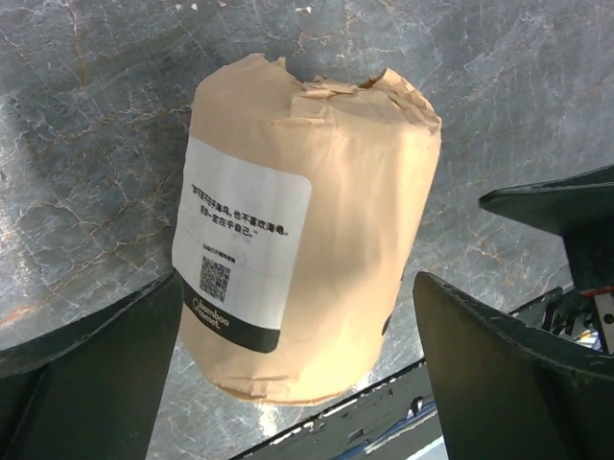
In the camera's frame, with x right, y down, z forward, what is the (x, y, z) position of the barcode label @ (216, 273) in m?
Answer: (-0.032, 0.015, 0.152)
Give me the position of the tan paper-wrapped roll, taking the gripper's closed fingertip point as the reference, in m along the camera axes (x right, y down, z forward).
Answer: (0.005, -0.043, -0.016)
